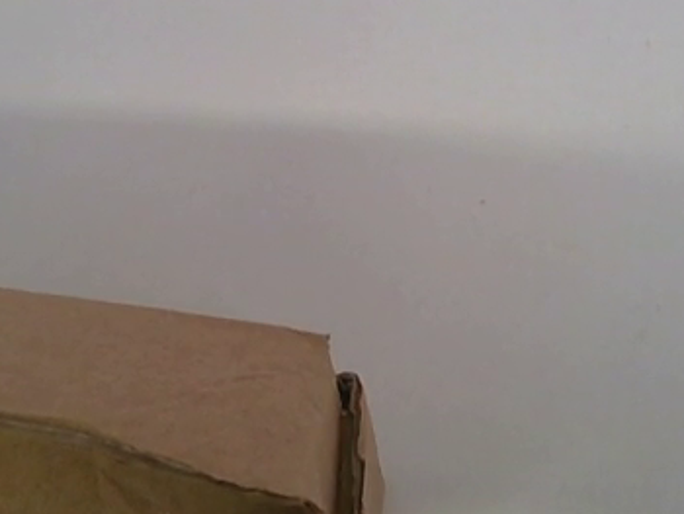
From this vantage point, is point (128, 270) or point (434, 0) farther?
point (434, 0)

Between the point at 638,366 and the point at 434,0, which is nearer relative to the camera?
the point at 638,366

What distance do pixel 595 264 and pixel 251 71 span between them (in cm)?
11.6

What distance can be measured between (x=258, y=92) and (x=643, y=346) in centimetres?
13.1

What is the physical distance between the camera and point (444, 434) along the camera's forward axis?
0.20 meters

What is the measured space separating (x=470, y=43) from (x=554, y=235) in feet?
0.21

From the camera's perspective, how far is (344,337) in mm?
206

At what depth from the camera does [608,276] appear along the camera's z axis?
207mm

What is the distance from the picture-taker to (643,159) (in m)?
0.22

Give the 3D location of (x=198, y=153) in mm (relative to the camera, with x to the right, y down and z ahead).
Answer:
(-43, -31, 227)

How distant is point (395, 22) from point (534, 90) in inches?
1.87

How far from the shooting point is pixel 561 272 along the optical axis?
208 millimetres

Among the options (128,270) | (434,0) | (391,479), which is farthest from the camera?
(434,0)

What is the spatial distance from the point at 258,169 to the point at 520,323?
0.09 m

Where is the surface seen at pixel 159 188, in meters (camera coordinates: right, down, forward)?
(-0.054, -0.020, 0.224)

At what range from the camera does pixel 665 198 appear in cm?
21.3

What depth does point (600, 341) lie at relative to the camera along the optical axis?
201 millimetres

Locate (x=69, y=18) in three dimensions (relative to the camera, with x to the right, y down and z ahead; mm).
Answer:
(-89, -77, 247)

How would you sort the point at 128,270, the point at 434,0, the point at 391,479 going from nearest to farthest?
1. the point at 391,479
2. the point at 128,270
3. the point at 434,0

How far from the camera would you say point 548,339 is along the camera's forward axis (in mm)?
202

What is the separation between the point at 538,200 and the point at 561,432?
64mm

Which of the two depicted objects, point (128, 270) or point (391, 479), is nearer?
point (391, 479)

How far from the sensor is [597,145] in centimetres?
21.9
